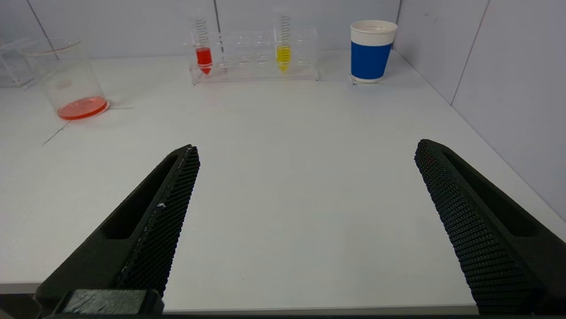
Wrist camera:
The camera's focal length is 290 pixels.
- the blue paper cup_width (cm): 6
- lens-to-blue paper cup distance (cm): 48
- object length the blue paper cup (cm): 11
